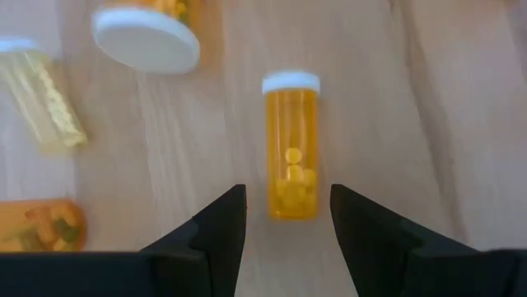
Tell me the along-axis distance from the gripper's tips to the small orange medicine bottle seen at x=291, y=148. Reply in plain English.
Approximately 9 millimeters.

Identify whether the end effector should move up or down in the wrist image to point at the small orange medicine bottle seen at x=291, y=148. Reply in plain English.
Up, in its own frame.

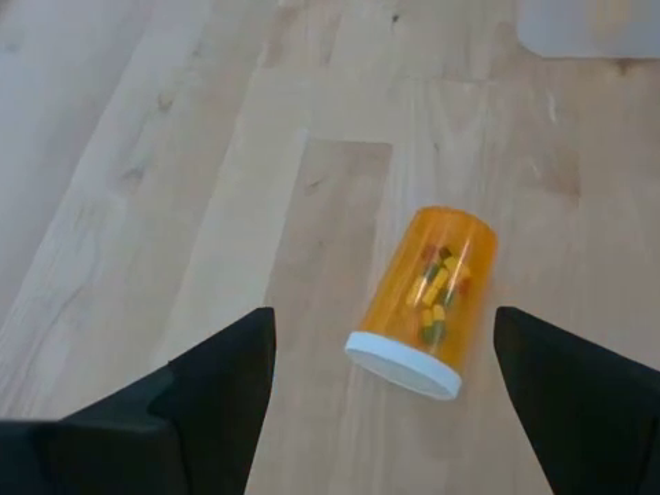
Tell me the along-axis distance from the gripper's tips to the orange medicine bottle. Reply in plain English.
Approximately 57 millimeters.

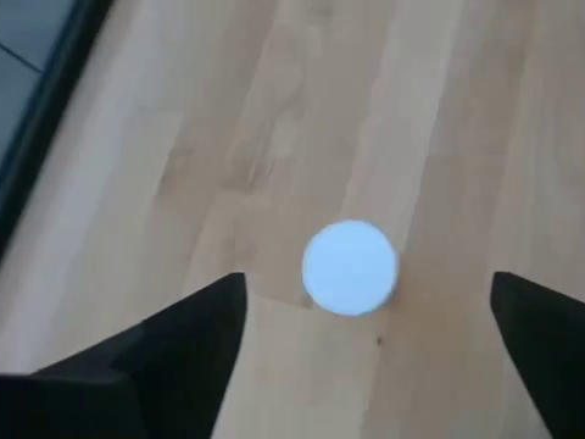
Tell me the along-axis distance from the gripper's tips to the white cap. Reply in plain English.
Approximately 67 millimeters.

